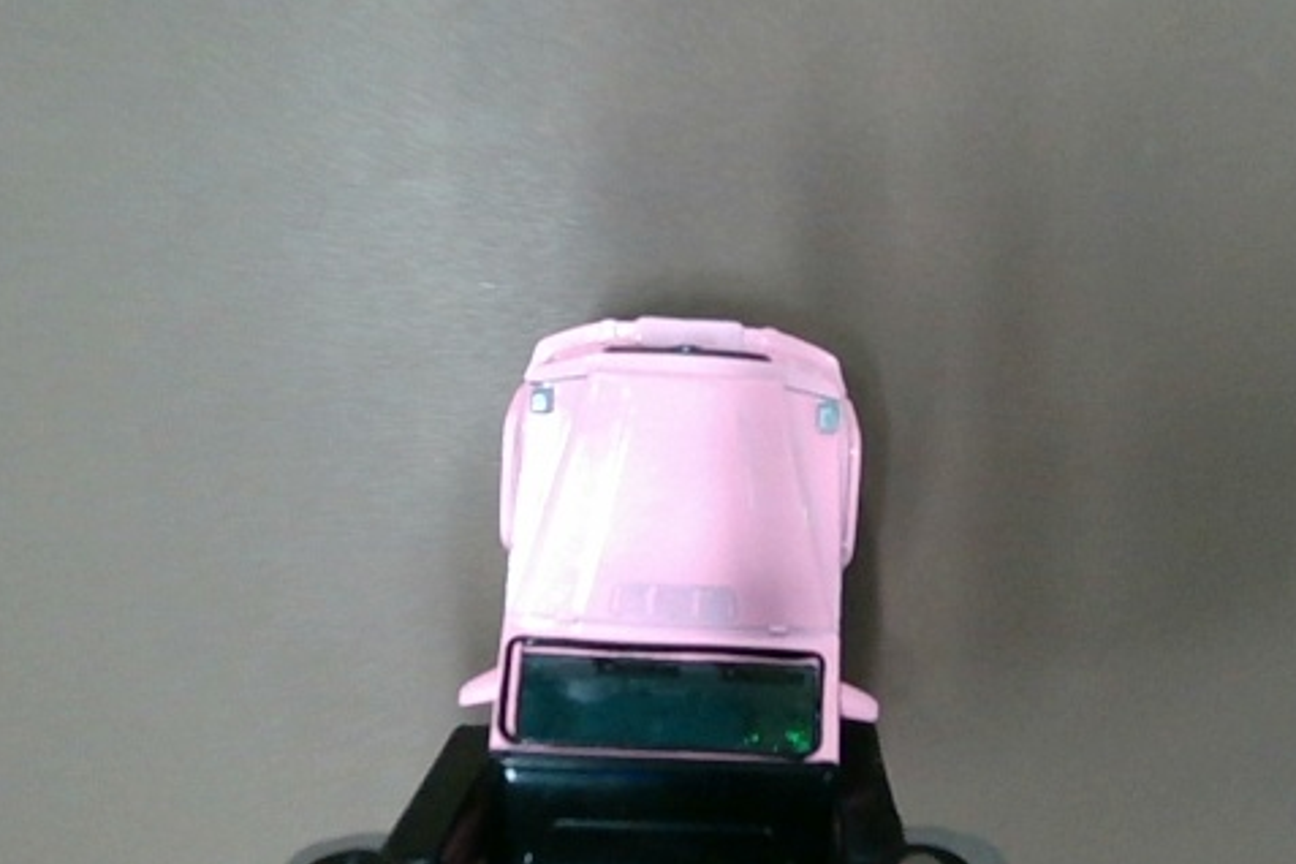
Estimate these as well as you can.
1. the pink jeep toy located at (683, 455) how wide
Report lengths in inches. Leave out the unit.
1.9
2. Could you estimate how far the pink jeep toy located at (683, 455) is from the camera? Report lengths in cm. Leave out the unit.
14.2
